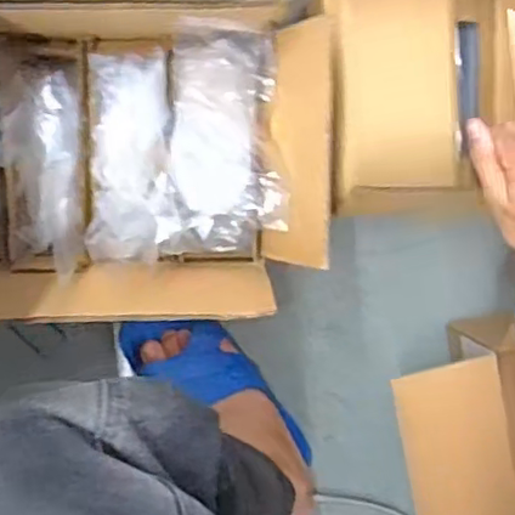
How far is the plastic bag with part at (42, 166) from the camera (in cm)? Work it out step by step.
Opposite edges: (56, 58), (62, 276)
Physical size ≈ 18.7 cm
Size in the image = √((62 − 56)² + (276 − 58)²) = 218 px
Focal length ≈ 730 px
Depth = focal length × physical size ÷ size in the image = 730 × 18.7 ÷ 218 = 62.6 cm
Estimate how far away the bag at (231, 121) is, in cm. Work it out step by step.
Opposite edges: (212, 20), (234, 252)
Physical size ≈ 19.6 cm
Size in the image = √((234 − 212)² + (252 − 20)²) = 233 px
Depth = focal length × physical size ÷ size in the image = 730 × 19.6 ÷ 233 = 61.4 cm
